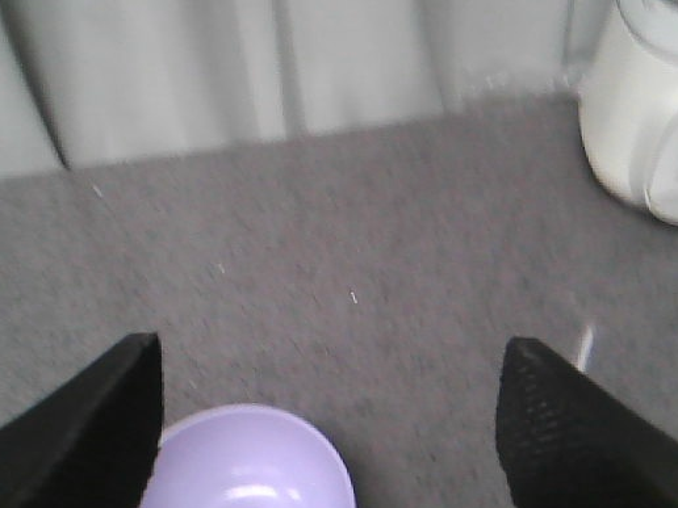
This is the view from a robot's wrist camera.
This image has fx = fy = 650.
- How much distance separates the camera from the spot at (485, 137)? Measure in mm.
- The depth is 679 millimeters.
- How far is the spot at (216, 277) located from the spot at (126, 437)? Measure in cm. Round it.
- Best guess: 46 centimeters.
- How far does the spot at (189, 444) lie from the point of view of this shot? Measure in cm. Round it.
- Maybe 41 centimeters.
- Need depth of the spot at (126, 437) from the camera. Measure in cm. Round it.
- Approximately 10 centimeters.
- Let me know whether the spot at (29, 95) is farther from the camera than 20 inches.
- yes
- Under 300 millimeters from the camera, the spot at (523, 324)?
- no
